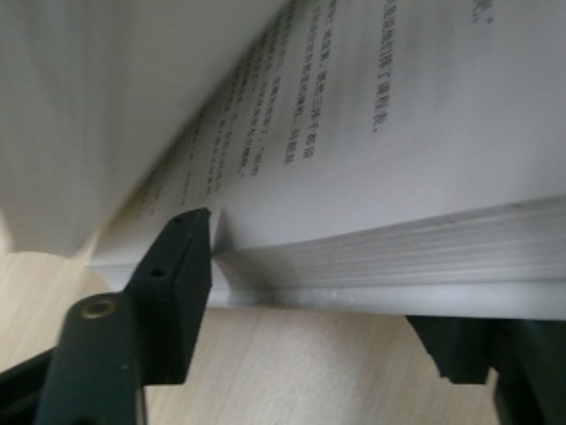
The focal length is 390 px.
(1) How far is pixel (547, 333) from where the picture was taken? Report lengths in centimeters.
Solution: 6.2 cm
(2) Can you tell how far pixel (243, 277) is from the camera? Report lengths in centimeters.
Solution: 10.6 cm
(3) What's the camera's distance to pixel (244, 105)? Report lengths in centimeters.
Solution: 14.2 cm
(4) How far does the camera sit from pixel (237, 147)? Report lengths in centimeters.
Solution: 13.4 cm
(5) how far away is pixel (234, 333) from pixel (435, 68)
Report lengths in centimeters.
Solution: 12.8 cm
(6) Let me know the depth of pixel (435, 68). Report lengths in centimeters.
Solution: 8.7 cm
(7) In this picture, how far from the camera is pixel (234, 333)? Report lengths in centimeters.
Solution: 16.6 cm
